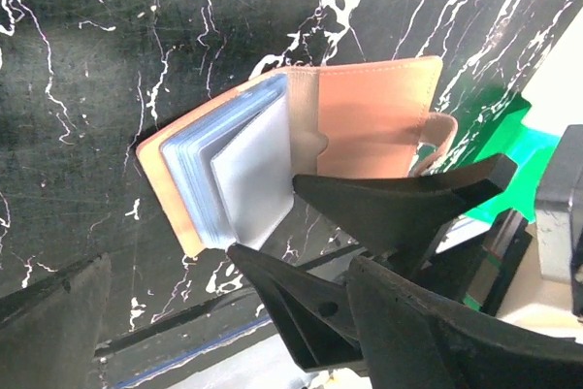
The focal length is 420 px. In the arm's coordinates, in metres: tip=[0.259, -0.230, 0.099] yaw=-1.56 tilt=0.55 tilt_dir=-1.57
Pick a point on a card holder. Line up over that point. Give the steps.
Card holder: at (362, 120)
Going straight down, the gripper lands at: (135, 135)
Gap right in the image ≈ 0.119 m
Gap up in the image ≈ -0.020 m, after correcting for the viewing angle (in raw pixels, the point is above the landing spot)
Image right, in the arm's axes = (cos(yaw), sin(yaw)) = (cos(-1.56), sin(-1.56)) = (0.011, -1.000)
Image up, in the arm's axes = (-sin(yaw), cos(yaw)) = (1.000, 0.011)
Move = gap right × image right + gap up × image up = 0.119 × (0.011, -1.000) + (-0.020) × (1.000, 0.011) = (-0.019, -0.119) m
Target = tip + move = (0.259, -0.230) + (-0.019, -0.119) = (0.240, -0.349) m
Length of the move = √((-0.019)² + (-0.119)²) = 0.121 m
Lined up already (within 0.02 m)? 0.121 ≥ 0.02, so no
